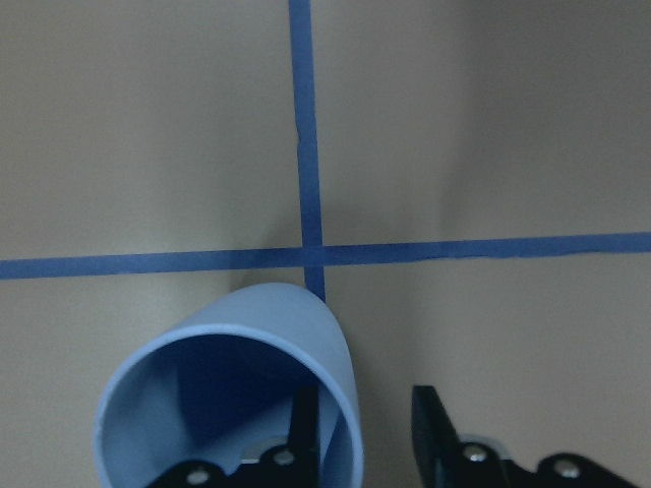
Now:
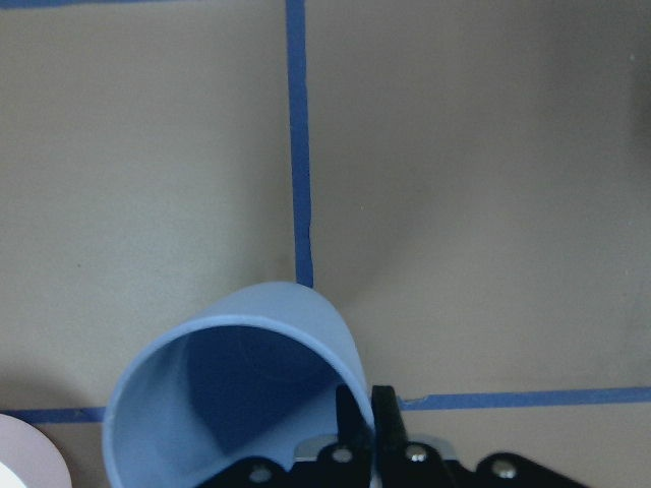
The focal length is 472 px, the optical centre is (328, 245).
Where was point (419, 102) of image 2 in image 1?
out of view
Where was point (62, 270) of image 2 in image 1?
out of view
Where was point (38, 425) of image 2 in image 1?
out of view
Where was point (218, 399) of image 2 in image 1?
moved
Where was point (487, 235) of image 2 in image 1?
out of view
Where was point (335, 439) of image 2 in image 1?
on the gripper
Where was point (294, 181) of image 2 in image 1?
out of view
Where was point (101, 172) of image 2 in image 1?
[583, 422]
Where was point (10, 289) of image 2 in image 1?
out of view
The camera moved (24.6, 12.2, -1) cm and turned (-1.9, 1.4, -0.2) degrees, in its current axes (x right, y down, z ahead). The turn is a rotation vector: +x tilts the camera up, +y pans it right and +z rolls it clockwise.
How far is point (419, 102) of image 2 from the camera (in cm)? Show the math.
Same point in image 1: out of view, so can't triangulate
Depth ≈ 24.8 cm
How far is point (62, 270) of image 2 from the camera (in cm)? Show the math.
Same point in image 1: out of view, so can't triangulate
Depth ≈ 26.5 cm
